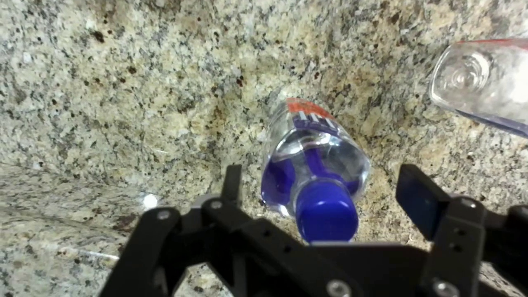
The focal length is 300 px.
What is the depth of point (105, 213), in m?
0.292
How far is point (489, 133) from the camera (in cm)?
31.2
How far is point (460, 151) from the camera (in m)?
0.319
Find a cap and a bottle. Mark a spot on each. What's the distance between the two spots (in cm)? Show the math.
Cap: pixel (325, 213), depth ≈ 14.2 cm
Bottle: pixel (316, 166), depth ≈ 16.0 cm
Gap across the image ≈ 2.1 cm
Depth gap = 16.0 - 14.2 = 1.8 cm
Total distance = √(gap across the image² + depth gap²) = √(2.1² + 1.8²) = 2.8 cm
